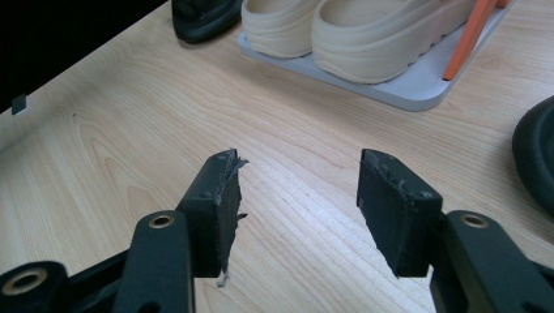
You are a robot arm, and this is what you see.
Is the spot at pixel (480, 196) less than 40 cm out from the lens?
Yes.
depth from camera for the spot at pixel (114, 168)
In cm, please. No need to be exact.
About 28 cm from the camera.
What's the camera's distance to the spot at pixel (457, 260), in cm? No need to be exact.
About 6 cm from the camera.
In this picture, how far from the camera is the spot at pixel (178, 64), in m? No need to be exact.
Maybe 0.37 m.
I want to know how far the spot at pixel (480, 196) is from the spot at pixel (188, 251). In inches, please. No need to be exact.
The distance is about 7 in.
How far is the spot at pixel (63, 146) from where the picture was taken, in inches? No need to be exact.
I'd estimate 13 in.
